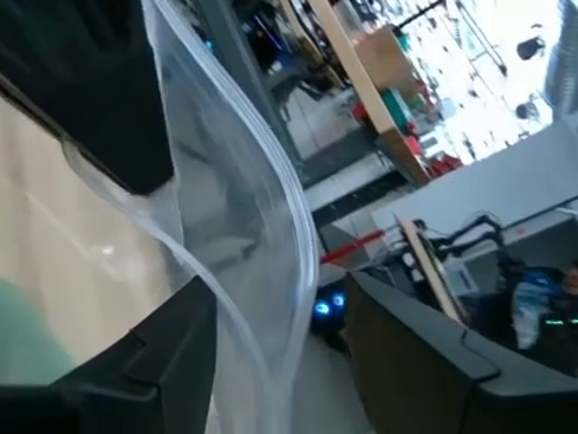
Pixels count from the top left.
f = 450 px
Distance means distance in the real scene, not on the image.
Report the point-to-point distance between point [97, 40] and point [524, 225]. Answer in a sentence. The distance is about 4.12m.
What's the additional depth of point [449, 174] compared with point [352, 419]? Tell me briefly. Around 1.32m, I think.
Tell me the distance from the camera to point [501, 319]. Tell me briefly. Close to 3.16m.
